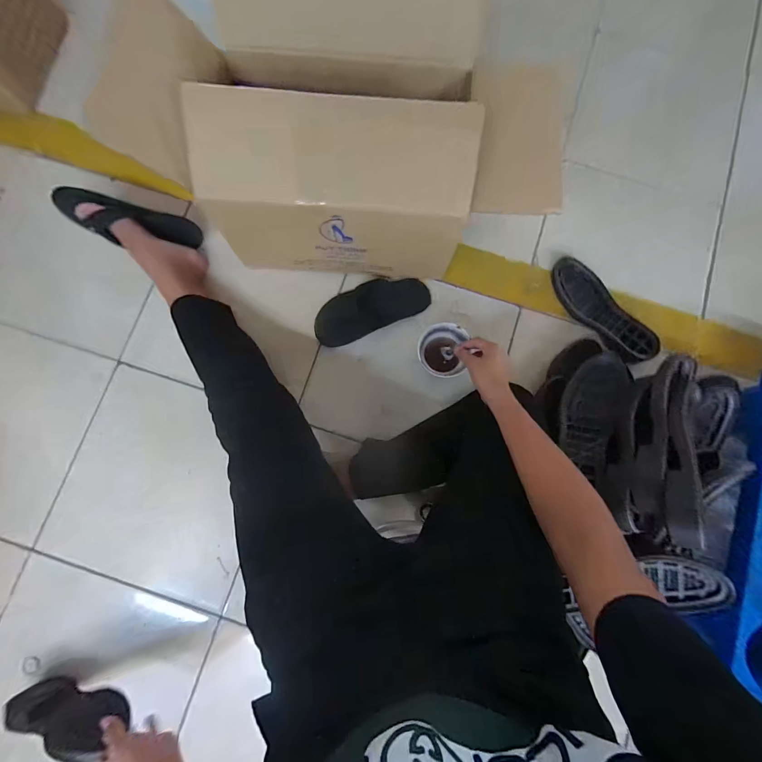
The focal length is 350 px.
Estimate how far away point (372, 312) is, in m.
0.741
